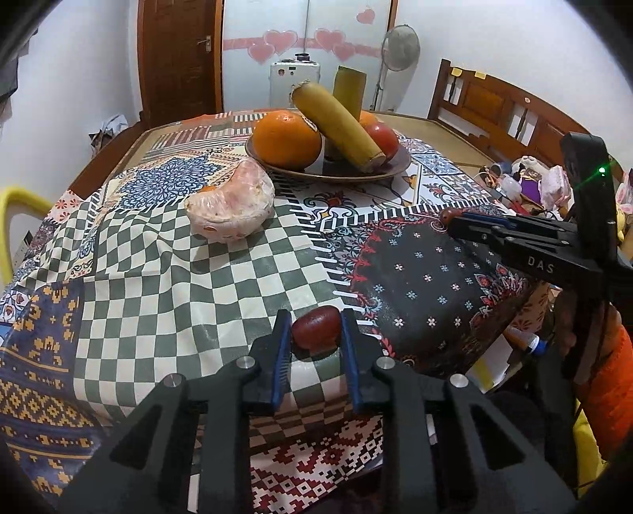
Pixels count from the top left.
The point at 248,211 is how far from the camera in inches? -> Estimated at 6.4 inches.
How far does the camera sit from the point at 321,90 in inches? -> Close to 7.7 inches.
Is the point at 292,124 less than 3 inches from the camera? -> No.
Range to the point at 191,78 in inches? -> I'd say 69.3 inches.
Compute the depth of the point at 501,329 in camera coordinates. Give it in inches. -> It's about 7.1 inches away.
